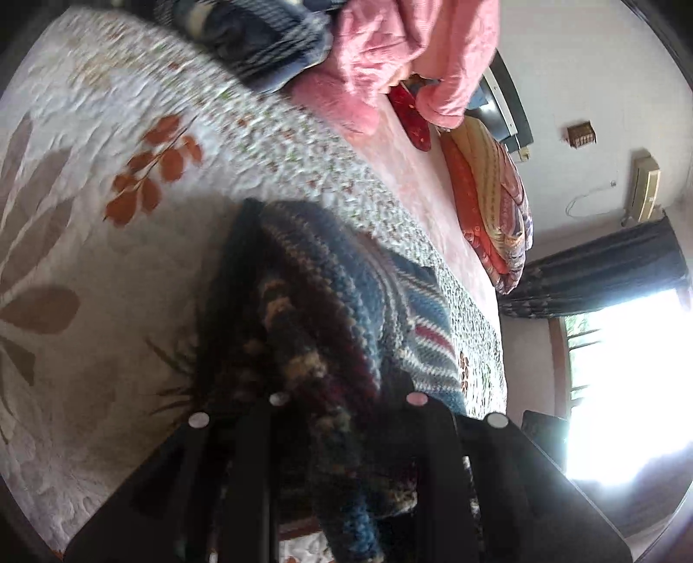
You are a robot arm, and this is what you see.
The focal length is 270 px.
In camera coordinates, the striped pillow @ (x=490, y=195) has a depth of 758mm.
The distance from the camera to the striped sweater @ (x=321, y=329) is 103mm.
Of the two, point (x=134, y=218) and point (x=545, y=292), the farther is point (x=545, y=292).
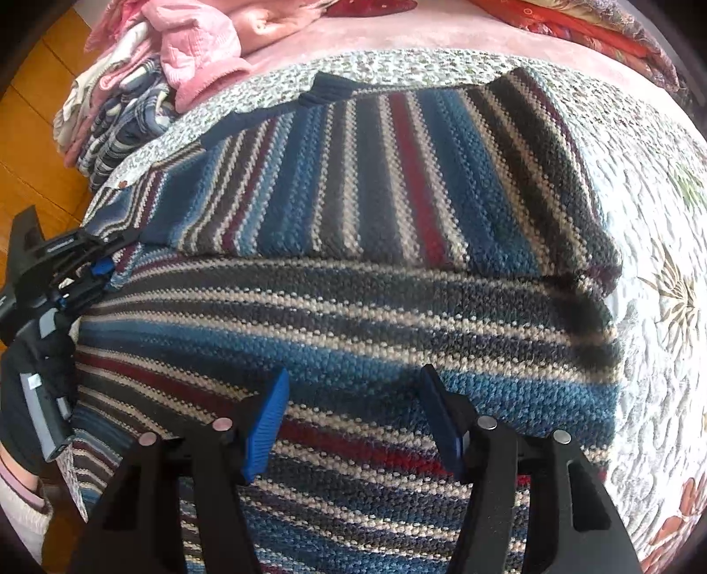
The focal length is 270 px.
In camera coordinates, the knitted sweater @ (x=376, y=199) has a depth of 146mm.
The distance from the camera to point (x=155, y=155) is 319mm.
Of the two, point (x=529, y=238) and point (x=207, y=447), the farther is point (x=529, y=238).
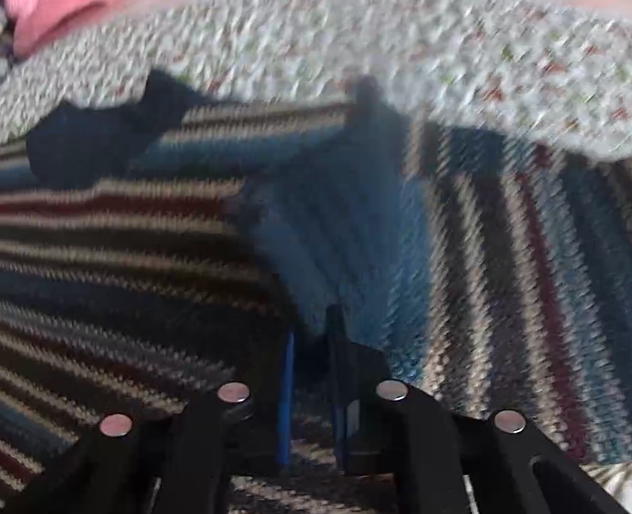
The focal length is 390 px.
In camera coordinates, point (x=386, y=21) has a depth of 260mm.
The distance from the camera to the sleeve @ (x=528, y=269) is 161mm.
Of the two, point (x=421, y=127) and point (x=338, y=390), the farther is point (x=421, y=127).
